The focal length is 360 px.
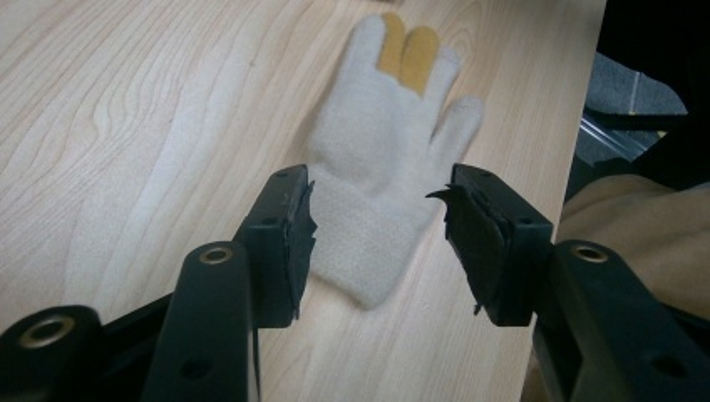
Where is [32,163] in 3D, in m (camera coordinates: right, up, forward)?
(-0.158, 0.019, 0.177)

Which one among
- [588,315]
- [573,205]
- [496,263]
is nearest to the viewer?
[588,315]

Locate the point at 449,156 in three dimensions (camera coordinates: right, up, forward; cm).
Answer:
(6.5, 3.1, 24.9)

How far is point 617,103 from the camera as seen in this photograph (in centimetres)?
114.7

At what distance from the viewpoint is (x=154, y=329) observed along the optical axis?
0.070 meters

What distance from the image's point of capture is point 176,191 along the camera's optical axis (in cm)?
19.2

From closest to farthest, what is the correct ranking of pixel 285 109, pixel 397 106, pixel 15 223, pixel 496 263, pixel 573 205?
1. pixel 496 263
2. pixel 15 223
3. pixel 285 109
4. pixel 397 106
5. pixel 573 205

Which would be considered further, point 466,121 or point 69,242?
point 466,121

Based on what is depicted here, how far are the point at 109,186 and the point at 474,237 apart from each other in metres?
0.180

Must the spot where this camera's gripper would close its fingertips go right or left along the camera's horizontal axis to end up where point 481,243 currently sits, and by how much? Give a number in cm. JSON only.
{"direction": "right", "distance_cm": 2.1}

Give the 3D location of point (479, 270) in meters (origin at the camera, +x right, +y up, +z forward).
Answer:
(0.031, -0.017, 0.090)

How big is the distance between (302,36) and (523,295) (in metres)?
0.225

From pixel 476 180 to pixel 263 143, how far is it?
147 mm

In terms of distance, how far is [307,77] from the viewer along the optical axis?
9.31 inches

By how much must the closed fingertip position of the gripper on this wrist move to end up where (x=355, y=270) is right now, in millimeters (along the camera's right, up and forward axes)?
(-9, -36, 86)

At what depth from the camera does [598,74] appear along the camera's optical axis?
116.7 cm

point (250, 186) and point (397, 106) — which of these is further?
point (397, 106)

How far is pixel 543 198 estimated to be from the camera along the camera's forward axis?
0.261 m

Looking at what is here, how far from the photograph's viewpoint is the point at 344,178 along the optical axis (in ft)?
0.684

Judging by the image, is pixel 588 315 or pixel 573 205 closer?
pixel 588 315

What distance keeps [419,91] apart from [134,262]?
0.204m

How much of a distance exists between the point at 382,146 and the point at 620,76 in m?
1.353

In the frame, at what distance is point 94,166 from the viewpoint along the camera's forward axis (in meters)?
0.184

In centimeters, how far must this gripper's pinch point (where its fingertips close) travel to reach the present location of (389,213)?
10.7

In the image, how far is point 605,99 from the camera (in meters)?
1.138

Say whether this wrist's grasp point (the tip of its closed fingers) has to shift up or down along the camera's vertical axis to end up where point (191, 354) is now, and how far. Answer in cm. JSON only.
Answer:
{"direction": "down", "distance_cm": 2.0}

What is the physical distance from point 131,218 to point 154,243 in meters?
0.017
